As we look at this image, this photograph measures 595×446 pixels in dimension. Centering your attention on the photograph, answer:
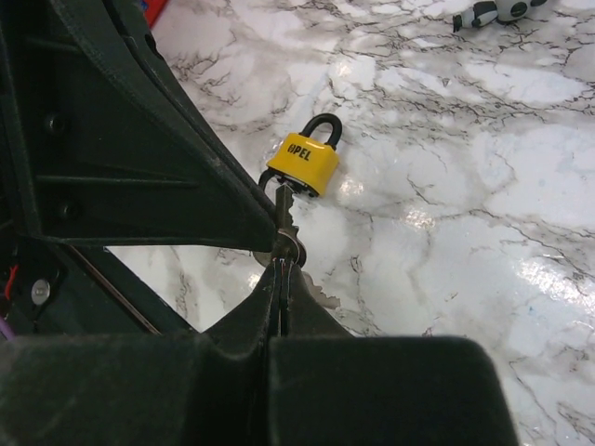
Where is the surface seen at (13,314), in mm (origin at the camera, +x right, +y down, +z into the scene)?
(-328, 102, 413)

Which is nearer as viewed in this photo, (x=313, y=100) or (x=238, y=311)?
(x=238, y=311)

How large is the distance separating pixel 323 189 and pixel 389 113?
0.257 ft

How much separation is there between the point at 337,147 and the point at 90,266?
29.0cm

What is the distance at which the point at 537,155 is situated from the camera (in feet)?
0.780

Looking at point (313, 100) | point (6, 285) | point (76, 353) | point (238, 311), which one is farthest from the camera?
point (6, 285)

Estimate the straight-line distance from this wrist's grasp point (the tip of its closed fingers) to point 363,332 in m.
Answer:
0.137

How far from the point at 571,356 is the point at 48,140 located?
278 mm

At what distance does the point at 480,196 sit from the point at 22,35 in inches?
9.83

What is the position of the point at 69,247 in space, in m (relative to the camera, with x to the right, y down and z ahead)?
(-0.258, 0.025, 0.405)

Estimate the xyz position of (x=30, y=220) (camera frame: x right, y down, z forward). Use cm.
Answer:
(-8.8, -0.1, 11.7)

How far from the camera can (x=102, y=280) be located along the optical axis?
376mm

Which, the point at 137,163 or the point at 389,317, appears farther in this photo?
the point at 389,317

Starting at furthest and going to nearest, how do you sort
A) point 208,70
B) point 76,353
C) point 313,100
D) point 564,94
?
point 208,70 > point 313,100 > point 564,94 > point 76,353

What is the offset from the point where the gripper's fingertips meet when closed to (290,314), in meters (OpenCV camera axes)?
(0.004, 0.003, -0.057)

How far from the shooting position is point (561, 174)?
0.230 m

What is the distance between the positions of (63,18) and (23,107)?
1.09 inches

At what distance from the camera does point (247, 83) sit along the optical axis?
34.3cm

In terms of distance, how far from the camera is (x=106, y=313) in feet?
1.195

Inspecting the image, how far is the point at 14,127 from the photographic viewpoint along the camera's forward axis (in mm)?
103

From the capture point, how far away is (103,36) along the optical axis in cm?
10.2

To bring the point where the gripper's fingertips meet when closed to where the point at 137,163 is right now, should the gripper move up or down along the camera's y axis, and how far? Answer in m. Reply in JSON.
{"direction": "up", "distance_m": 0.041}

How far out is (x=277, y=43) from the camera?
338 millimetres

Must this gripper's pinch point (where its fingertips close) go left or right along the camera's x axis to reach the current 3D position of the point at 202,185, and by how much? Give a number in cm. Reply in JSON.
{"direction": "left", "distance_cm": 2.8}

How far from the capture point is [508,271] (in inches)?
9.17

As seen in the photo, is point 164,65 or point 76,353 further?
point 164,65

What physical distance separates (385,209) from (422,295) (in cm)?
6.7
